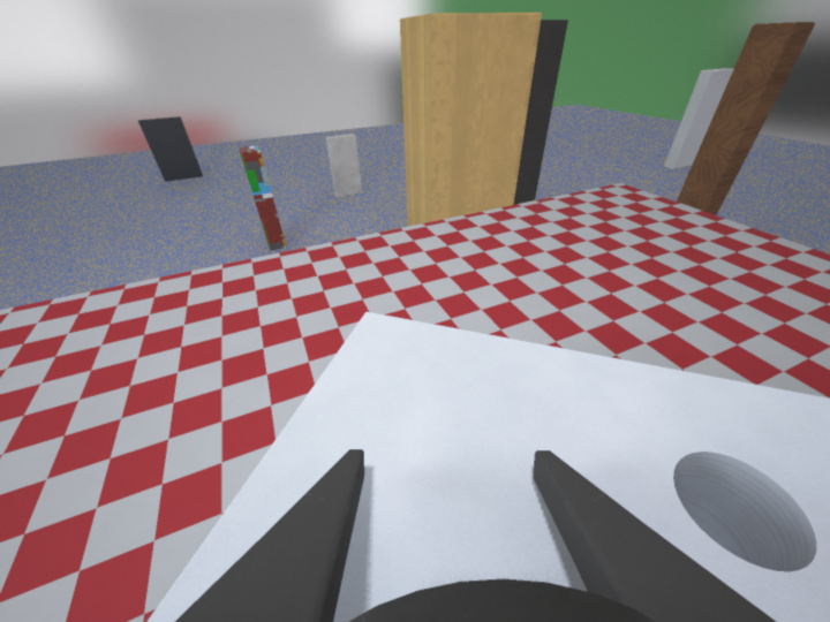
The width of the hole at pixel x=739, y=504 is 0.03 m.
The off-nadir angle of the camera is 53 degrees.
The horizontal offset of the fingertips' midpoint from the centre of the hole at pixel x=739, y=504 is 0.08 m.
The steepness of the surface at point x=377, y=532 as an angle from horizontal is 0 degrees.
